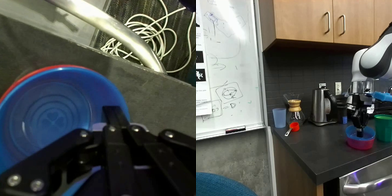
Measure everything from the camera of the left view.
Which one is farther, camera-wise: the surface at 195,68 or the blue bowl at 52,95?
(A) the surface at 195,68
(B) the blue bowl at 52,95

(A)

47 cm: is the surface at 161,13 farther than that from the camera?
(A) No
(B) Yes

(B)

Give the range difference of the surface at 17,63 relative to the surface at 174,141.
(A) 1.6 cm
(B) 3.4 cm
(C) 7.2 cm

(C)

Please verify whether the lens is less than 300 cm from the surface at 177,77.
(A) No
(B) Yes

(B)

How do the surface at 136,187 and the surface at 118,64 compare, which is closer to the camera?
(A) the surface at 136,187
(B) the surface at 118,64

(A)

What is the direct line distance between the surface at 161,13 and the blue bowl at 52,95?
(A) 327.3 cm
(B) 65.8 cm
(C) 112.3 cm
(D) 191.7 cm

(C)

